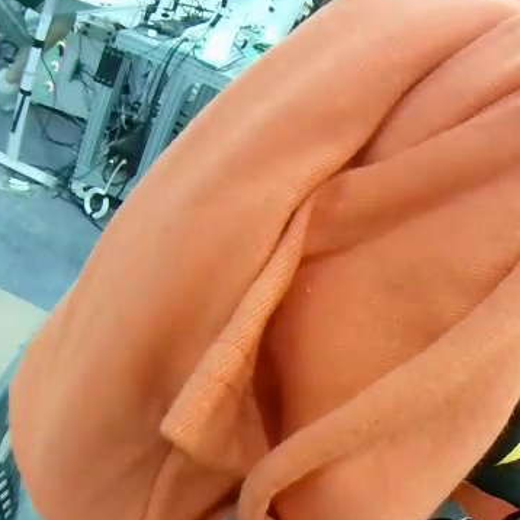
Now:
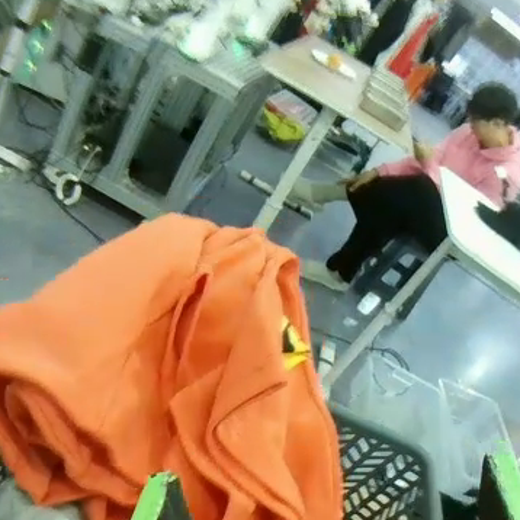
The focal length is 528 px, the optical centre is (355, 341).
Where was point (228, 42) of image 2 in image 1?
[246, 50]
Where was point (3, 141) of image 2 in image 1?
[28, 159]
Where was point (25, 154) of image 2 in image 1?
[50, 171]
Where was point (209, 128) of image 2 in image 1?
hidden
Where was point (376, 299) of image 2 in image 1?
hidden
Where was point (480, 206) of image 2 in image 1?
hidden
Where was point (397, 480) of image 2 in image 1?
hidden
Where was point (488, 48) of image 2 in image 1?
hidden
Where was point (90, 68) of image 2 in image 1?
[110, 82]
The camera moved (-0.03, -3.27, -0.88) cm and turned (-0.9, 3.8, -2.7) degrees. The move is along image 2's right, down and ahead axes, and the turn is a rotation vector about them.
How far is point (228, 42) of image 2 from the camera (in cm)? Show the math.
Same point in image 1: (246, 50)
Lens distortion: too large to triangulate
Depth ≈ 185.5 cm
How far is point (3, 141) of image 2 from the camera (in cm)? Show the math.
Same point in image 1: (28, 159)
Lens distortion: too large to triangulate
Depth ≈ 173.0 cm
